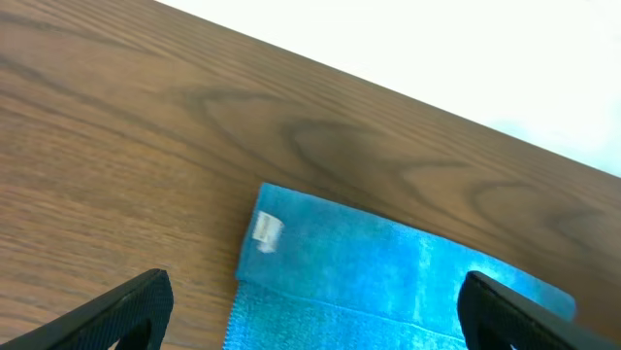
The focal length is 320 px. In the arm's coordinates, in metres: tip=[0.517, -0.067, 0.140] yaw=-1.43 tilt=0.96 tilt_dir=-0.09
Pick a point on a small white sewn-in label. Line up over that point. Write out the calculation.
Small white sewn-in label: pixel (268, 227)
Where the gripper would land: (244, 313)
Gap right in the picture ≈ 0.011 m
Gap up in the picture ≈ 0.061 m
Picture right, in the arm's axes = (cos(yaw), sin(yaw)) = (cos(-1.43), sin(-1.43)) = (0.140, -0.990)
Picture up, in the arm's axes = (-sin(yaw), cos(yaw)) = (0.990, 0.140)
Move = gap right × picture right + gap up × picture up = 0.011 × (0.140, -0.990) + 0.061 × (0.990, 0.140) = (0.062, -0.002) m
Target = tip + move = (0.517, -0.067) + (0.062, -0.002) = (0.579, -0.069) m
Length of the move = √(0.062² + (-0.002)²) = 0.062 m
Lined up already (within 0.02 m)? 0.062 ≥ 0.02, so no
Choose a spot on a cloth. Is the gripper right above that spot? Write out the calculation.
Cloth: pixel (350, 277)
Where the gripper would land: (244, 313)
Gap right in the picture ≈ 0.081 m
Gap up in the picture ≈ 0.028 m
Picture right, in the arm's axes = (cos(yaw), sin(yaw)) = (cos(-1.43), sin(-1.43)) = (0.140, -0.990)
Picture up, in the arm's axes = (-sin(yaw), cos(yaw)) = (0.990, 0.140)
Move = gap right × picture right + gap up × picture up = 0.081 × (0.140, -0.990) + 0.028 × (0.990, 0.140) = (0.039, -0.076) m
Target = tip + move = (0.517, -0.067) + (0.039, -0.076) = (0.556, -0.143) m
Length of the move = √(0.039² + (-0.076)²) = 0.085 m
Lined up (within 0.02 m)? 0.085 ≥ 0.02, so no
